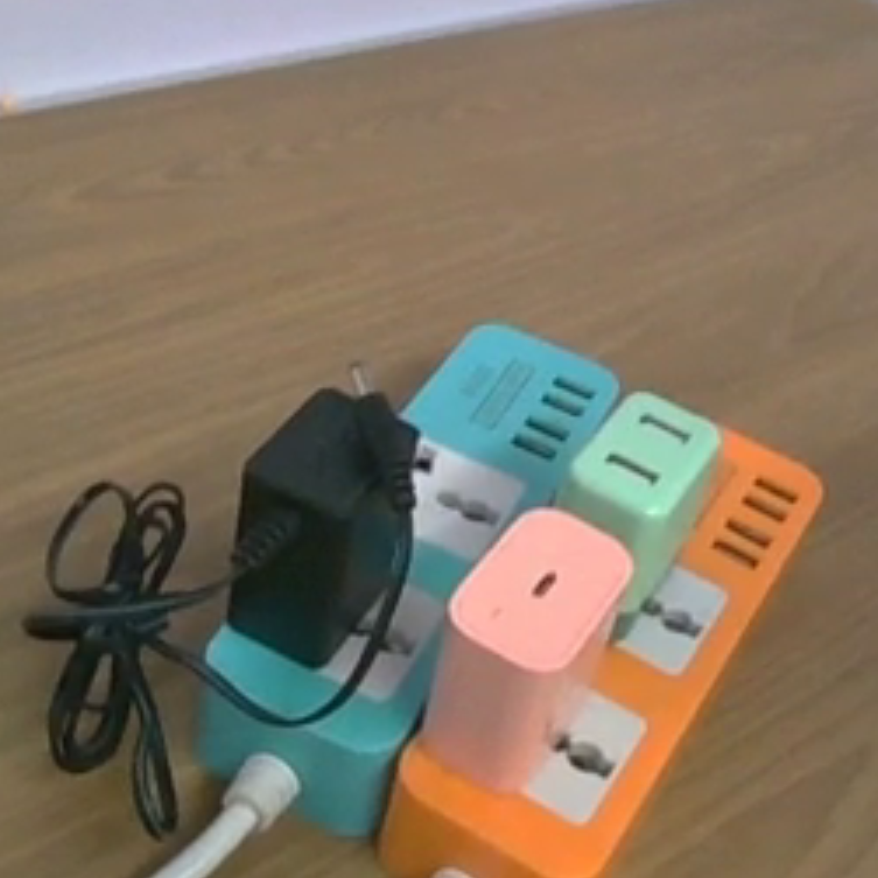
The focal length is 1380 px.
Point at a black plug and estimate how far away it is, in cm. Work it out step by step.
Location: (327, 491)
Edge pixels: (310, 666), (338, 391)
Apparent size = √((338 - 310)² + (666 - 391)²) = 276 px
Physical size ≈ 6.0 cm
Depth = focal length × physical size / apparent size = 1380 × 6.0 / 276 = 30.0 cm
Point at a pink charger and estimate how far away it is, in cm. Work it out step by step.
Location: (529, 613)
Edge pixels: (456, 771), (580, 524)
Apparent size = √((580 - 456)² + (771 - 524)²) = 276 px
Physical size ≈ 5.7 cm
Depth = focal length × physical size / apparent size = 1380 × 5.7 / 276 = 28.5 cm
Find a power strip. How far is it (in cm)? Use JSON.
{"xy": [536, 844], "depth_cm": 28.0}
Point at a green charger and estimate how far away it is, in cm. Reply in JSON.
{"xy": [645, 473], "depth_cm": 31.0}
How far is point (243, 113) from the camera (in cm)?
54.7
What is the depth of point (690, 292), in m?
0.514
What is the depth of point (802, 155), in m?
0.623
